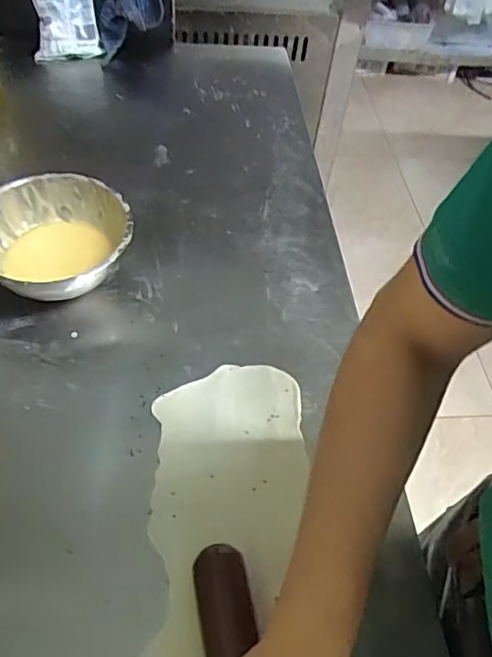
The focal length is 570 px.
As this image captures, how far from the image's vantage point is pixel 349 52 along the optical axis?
3.658ft

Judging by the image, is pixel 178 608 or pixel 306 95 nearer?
pixel 178 608

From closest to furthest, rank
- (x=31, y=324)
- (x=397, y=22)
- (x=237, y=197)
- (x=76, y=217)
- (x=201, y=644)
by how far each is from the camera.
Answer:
(x=201, y=644), (x=31, y=324), (x=76, y=217), (x=237, y=197), (x=397, y=22)

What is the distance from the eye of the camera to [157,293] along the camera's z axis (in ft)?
2.075

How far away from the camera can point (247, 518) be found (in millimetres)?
482

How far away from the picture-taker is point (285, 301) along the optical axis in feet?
2.090

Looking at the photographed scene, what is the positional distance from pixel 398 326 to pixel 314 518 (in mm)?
135

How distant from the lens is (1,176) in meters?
0.842

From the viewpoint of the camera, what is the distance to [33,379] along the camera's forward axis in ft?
1.809

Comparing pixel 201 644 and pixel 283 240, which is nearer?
pixel 201 644

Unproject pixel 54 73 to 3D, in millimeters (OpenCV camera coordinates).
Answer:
(-315, -419, 927)

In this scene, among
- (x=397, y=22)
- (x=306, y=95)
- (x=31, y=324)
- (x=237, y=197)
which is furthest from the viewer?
(x=397, y=22)

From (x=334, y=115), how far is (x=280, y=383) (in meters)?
0.851

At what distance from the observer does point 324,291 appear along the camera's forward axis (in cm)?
65.3

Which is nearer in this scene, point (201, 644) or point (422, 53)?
point (201, 644)

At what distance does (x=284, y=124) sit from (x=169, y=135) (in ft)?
0.592

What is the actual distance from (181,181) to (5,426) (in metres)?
0.395

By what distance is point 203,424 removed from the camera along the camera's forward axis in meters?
0.537

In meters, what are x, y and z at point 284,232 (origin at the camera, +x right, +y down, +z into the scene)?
(0.049, -0.121, 0.721)

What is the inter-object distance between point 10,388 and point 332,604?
0.357 metres

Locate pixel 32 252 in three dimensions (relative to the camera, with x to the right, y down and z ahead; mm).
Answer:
(-239, -85, 632)

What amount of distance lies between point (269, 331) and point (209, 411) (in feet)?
0.386

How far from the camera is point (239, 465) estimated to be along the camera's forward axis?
0.514 meters
